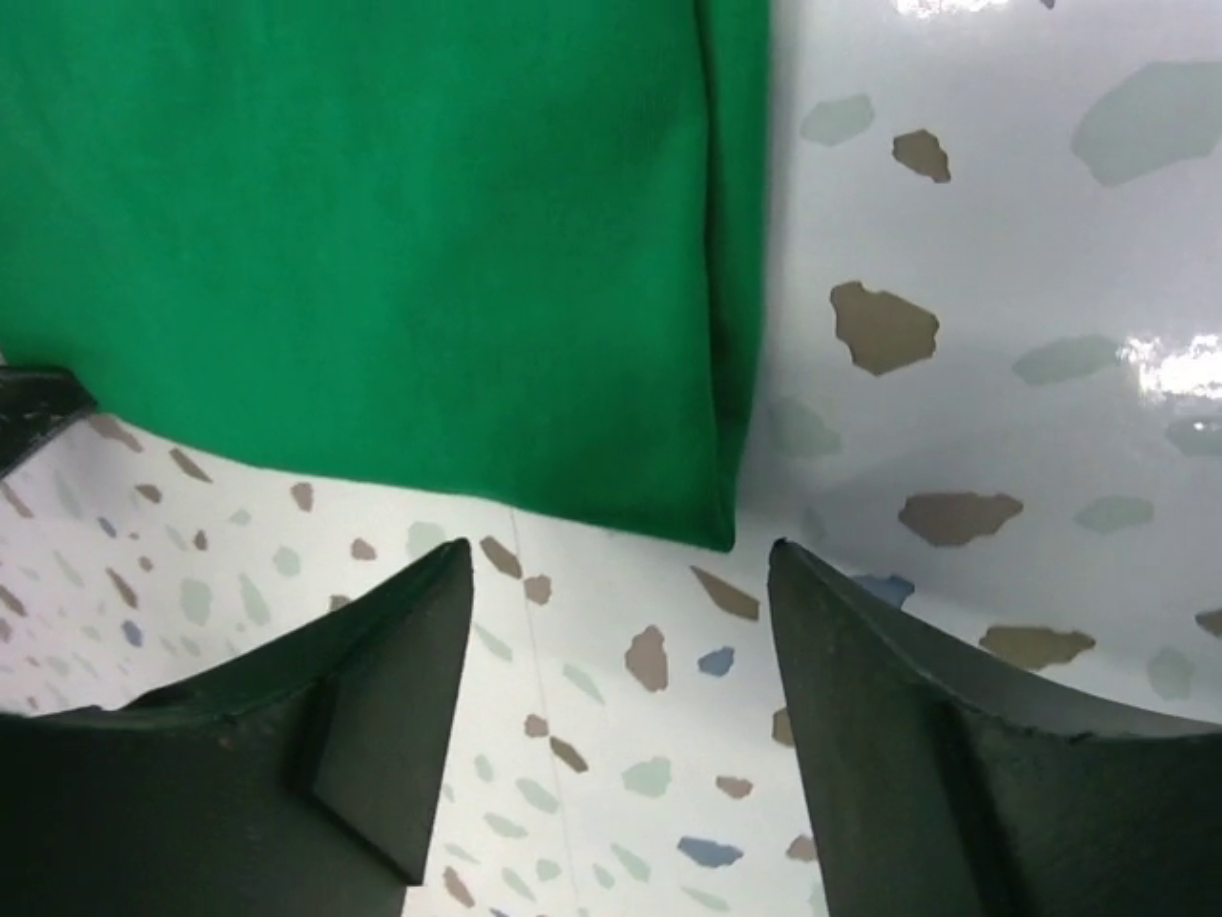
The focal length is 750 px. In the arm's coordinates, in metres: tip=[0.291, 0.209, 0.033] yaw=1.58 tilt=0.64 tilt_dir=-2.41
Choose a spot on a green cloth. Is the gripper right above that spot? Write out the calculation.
Green cloth: pixel (413, 243)
Going straight down, the gripper lands at: (645, 534)
Error right in the picture ≈ -0.052 m
Error up in the picture ≈ 0.057 m
Picture right, in the arm's axes = (cos(yaw), sin(yaw)) = (cos(1.58), sin(1.58)) = (-0.009, 1.000)
Picture up, in the arm's axes = (-sin(yaw), cos(yaw)) = (-1.000, -0.009)
Move = error right * picture right + error up * picture up = -0.052 * (-0.009, 1.000) + 0.057 * (-1.000, -0.009) = (-0.057, -0.053) m
Target = tip + move = (0.291, 0.209) + (-0.057, -0.053) = (0.234, 0.156) m
Length of the move = sqrt((-0.057)^2 + (-0.053)^2) = 0.078 m
Lined up (within 0.02 m)? 0.078 >= 0.02, so no
